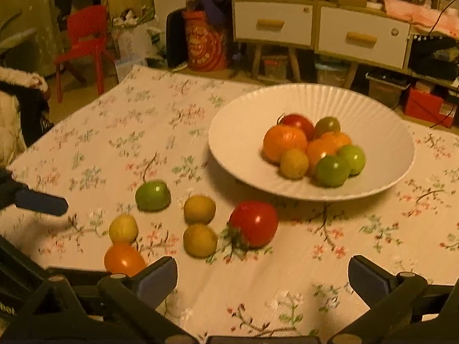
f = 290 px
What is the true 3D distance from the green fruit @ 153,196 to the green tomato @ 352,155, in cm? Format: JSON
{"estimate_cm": 18.4}
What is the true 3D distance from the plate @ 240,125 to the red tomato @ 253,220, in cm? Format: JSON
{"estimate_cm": 14.1}
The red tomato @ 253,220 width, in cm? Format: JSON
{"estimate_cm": 3.7}
